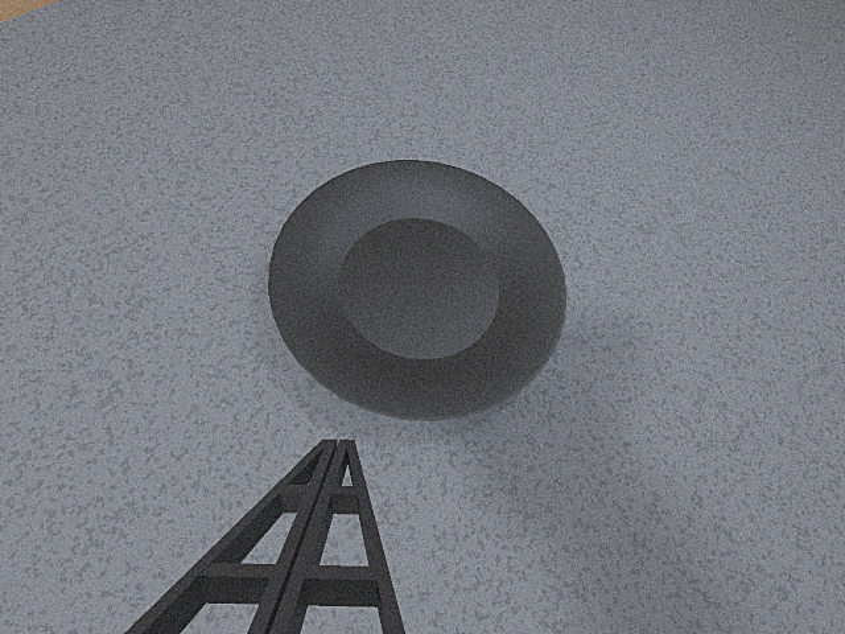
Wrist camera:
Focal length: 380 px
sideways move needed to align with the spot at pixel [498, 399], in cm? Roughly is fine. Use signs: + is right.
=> 7
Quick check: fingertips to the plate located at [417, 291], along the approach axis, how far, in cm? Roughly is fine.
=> 23
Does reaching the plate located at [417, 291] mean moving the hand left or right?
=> right
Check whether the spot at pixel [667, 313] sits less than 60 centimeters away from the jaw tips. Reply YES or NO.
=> YES
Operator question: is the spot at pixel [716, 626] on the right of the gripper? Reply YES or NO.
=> YES
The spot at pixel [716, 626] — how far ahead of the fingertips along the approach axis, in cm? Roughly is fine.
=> 10
